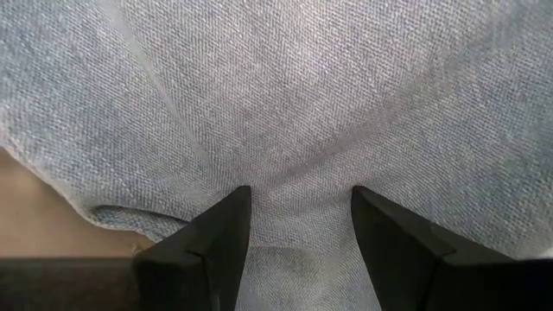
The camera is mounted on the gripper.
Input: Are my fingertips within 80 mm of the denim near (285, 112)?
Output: yes
